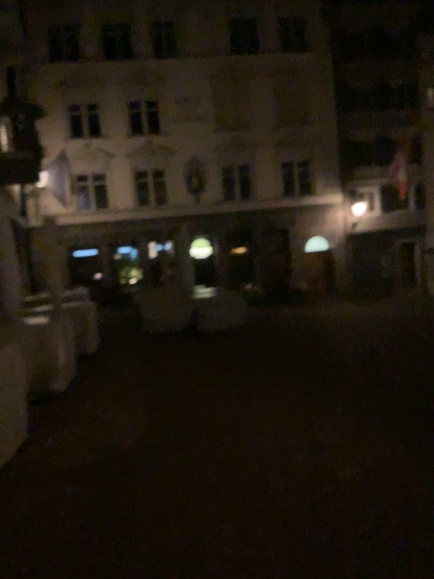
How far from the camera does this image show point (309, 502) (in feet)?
10.4

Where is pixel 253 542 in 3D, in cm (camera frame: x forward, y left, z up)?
(271, -21, -144)

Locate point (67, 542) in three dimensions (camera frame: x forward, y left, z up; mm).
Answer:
(2734, 827, -1448)

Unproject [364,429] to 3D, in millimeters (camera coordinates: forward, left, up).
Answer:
(4578, -1382, -1369)

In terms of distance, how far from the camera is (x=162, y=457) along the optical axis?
12.8 ft

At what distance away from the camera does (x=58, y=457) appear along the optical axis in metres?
3.94

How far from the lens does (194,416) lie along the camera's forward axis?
487 cm

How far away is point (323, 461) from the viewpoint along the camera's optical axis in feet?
12.6

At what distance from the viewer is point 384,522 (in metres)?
2.94

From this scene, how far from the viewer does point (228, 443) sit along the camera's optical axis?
13.7ft

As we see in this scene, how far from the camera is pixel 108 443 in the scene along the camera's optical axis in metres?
4.19

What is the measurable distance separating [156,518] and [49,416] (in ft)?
7.77

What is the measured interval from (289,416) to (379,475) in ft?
4.50

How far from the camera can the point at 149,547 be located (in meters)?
2.67
